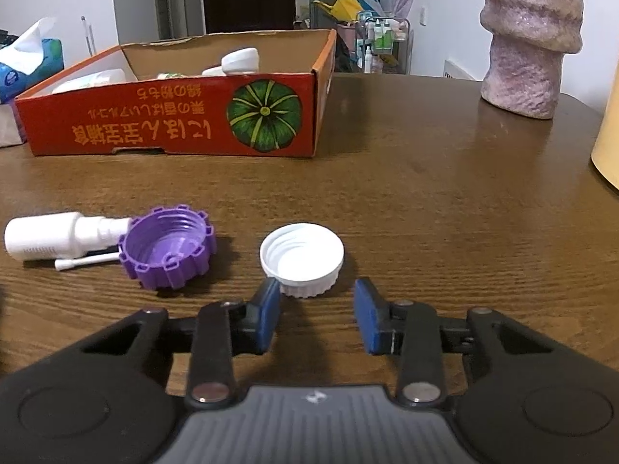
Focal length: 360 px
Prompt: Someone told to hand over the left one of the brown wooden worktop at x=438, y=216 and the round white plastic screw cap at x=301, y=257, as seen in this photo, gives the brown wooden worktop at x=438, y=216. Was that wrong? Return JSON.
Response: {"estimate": "yes"}

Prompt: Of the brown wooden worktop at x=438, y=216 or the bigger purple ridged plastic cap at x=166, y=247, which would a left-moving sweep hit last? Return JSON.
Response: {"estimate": "the bigger purple ridged plastic cap"}

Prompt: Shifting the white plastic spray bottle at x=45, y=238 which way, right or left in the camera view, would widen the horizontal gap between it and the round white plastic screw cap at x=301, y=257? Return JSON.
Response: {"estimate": "left"}

